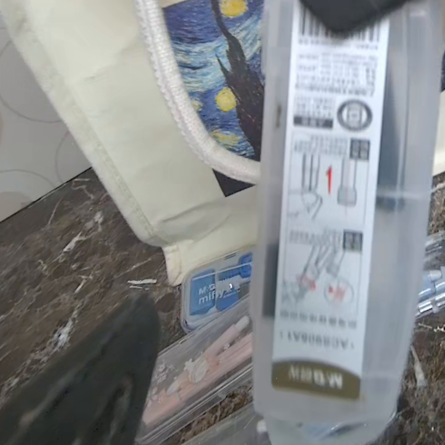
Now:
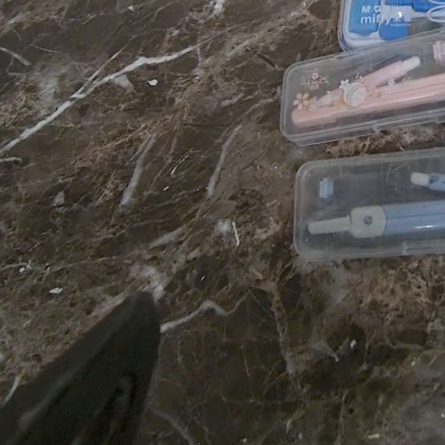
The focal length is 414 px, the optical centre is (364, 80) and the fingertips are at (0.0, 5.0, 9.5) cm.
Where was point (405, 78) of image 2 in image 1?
[238, 338]
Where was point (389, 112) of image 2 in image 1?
[229, 372]
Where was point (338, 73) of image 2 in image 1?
[183, 357]
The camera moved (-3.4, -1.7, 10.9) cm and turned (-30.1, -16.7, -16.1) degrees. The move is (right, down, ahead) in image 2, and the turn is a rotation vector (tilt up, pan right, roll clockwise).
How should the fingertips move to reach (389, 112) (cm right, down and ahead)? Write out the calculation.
In image 1: (229, 372)
Lens distortion: small, but non-square pixels can throw off triangulation
Depth ≈ 21.1 cm
Right of the camera = (x - centre x) × depth / focal length = (389 - 364) × 21.1 / 414 = 1.3 cm
Down from the camera = (y - centre y) × depth / focal length = (112 - 80) × 21.1 / 414 = 1.6 cm
From the fingertips = (right, down, depth) - fingertips = (1.3, 1.6, 21.1) - (0.0, 5.0, 9.5) = (1.3, -3.4, 11.6) cm
If I closed now, would that point be between the fingertips? no
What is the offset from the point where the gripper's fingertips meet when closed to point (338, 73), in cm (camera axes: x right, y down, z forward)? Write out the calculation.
In image 1: (183, 357)
Lens distortion: small, but non-square pixels can throw off triangulation
Depth ≈ 23.2 cm
Right of the camera = (x - centre x) × depth / focal length = (338 - 364) × 23.2 / 414 = -1.5 cm
Down from the camera = (y - centre y) × depth / focal length = (73 - 80) × 23.2 / 414 = -0.4 cm
From the fingertips = (right, down, depth) - fingertips = (-1.5, -0.4, 23.2) - (0.0, 5.0, 9.5) = (-1.5, -5.4, 13.7) cm
If I closed now, would that point be between the fingertips? no
